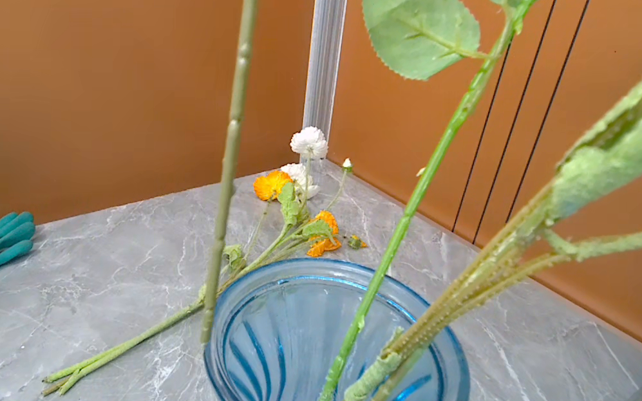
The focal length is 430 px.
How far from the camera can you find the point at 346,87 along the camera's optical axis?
88.3cm

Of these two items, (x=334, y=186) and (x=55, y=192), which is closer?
(x=55, y=192)

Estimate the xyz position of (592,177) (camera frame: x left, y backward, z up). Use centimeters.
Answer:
(-6.6, -12.3, 0.5)

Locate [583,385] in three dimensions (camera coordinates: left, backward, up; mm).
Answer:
(-260, -490, -177)

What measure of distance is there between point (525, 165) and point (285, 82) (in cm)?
44.0

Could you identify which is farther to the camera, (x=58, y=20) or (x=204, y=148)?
(x=204, y=148)

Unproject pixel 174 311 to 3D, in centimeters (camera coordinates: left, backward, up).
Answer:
(17.3, -47.9, -12.1)

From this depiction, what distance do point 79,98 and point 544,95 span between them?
656mm

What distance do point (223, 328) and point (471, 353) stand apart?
39.9 centimetres

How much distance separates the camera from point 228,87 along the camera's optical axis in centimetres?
78.6

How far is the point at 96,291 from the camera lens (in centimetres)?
48.6

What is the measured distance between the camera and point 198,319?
475 millimetres

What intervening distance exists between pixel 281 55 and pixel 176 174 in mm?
291

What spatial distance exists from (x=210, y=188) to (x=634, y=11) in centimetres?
59.3

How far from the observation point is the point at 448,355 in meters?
0.175

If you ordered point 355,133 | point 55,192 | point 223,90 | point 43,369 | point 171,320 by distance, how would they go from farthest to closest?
point 355,133 → point 223,90 → point 55,192 → point 171,320 → point 43,369

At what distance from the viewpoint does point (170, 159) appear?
0.763 meters

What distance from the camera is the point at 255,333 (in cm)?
19.3

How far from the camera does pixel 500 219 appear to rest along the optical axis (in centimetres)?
70.4

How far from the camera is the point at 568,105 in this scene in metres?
0.609

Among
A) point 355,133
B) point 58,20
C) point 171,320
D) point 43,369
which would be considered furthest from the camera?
point 355,133

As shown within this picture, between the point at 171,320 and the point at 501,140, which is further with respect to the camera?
the point at 501,140

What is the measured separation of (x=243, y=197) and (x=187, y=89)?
20.1cm
